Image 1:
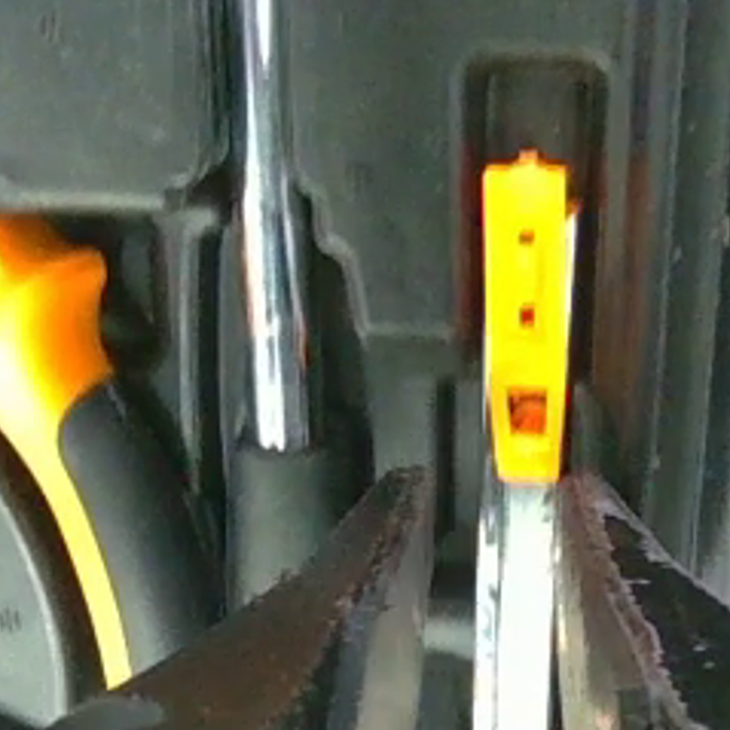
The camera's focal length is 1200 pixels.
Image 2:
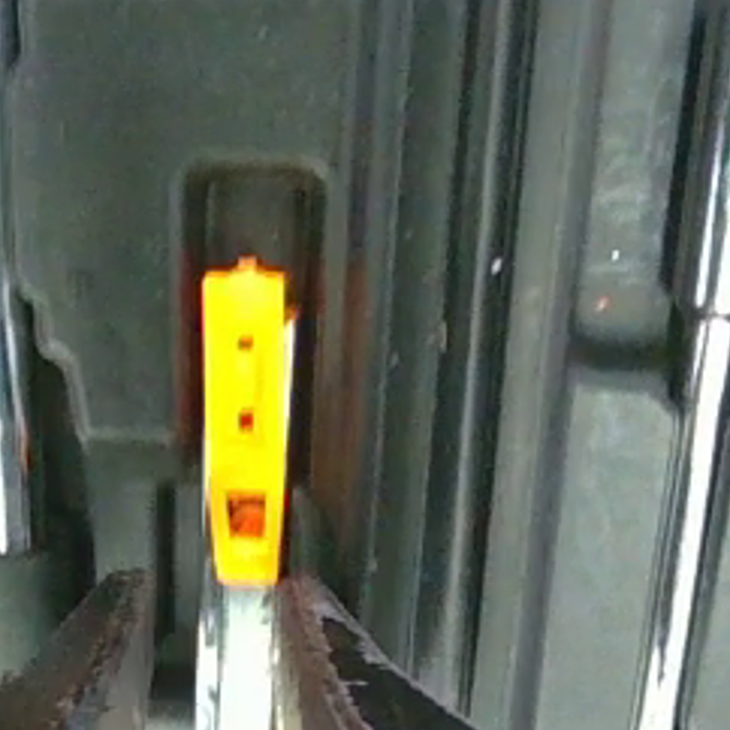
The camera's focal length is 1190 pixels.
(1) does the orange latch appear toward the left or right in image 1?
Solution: right
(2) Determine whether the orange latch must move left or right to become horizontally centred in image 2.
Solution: right
